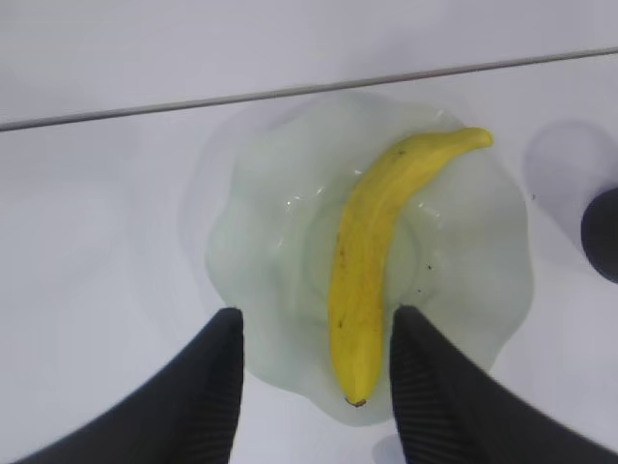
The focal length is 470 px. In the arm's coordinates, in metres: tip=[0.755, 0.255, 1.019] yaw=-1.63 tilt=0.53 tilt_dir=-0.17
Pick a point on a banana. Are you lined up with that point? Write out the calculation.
Banana: at (410, 163)
Spot straight below the gripper: (292, 308)
Offset right in the picture ≈ 0.079 m
Offset up in the picture ≈ 0.101 m
Picture right, in the arm's axes = (cos(yaw), sin(yaw)) = (cos(-1.63), sin(-1.63)) = (-0.059, -0.998)
Picture up, in the arm's axes = (-sin(yaw), cos(yaw)) = (0.998, -0.059)
Move = offset right * picture right + offset up * picture up = 0.079 * (-0.059, -0.998) + 0.101 * (0.998, -0.059) = (0.096, -0.085) m
New position = tip + move = (0.755, 0.255) + (0.096, -0.085) = (0.851, 0.170) m
Distance to move = sqrt(0.096^2 + (-0.085)^2) = 0.128 m
Lined up (within 0.02 m)? 0.128 >= 0.02, so no
